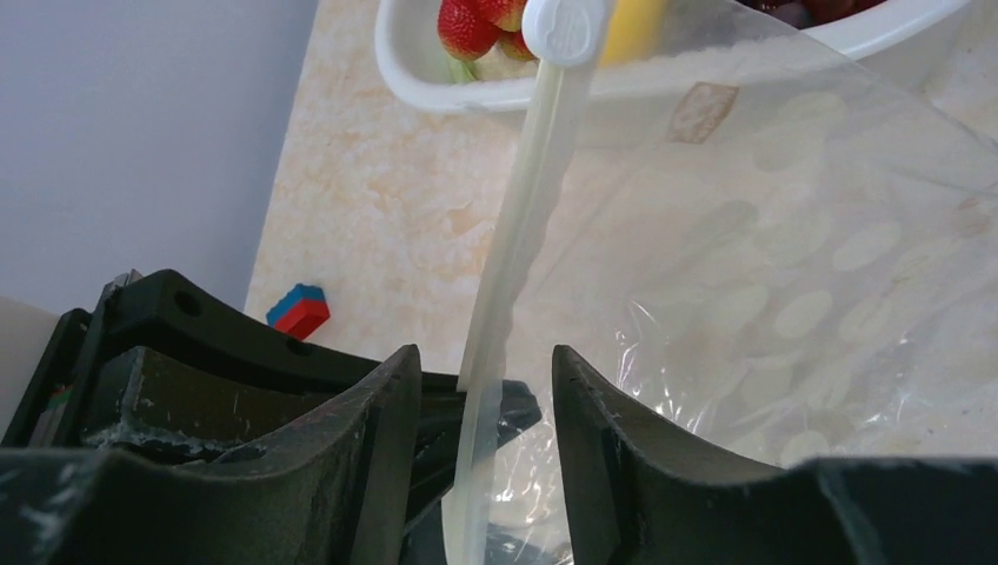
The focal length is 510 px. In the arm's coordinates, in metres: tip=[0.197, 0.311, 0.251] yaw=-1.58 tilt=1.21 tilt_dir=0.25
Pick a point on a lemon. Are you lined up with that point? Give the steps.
Lemon: pixel (639, 46)
Going straight down, the gripper lands at: (683, 390)
Gap right in the image ≈ 0.025 m, ignoring height (the point only appears left of the landing spot because of the viewpoint)
Gap up in the image ≈ 0.163 m
Image right, in the arm's axes = (cos(yaw), sin(yaw)) = (cos(-1.58), sin(-1.58)) = (-0.009, -1.000)
Image up, in the arm's axes = (-sin(yaw), cos(yaw)) = (1.000, -0.009)
Move = gap right * image right + gap up * image up = 0.025 * (-0.009, -1.000) + 0.163 * (1.000, -0.009) = (0.163, -0.026) m
Goal = tip + move = (0.197, 0.311) + (0.163, -0.026) = (0.360, 0.285) m
Distance to move = sqrt(0.163^2 + (-0.026)^2) = 0.165 m
Lined up (within 0.02 m)? 0.165 >= 0.02, so no
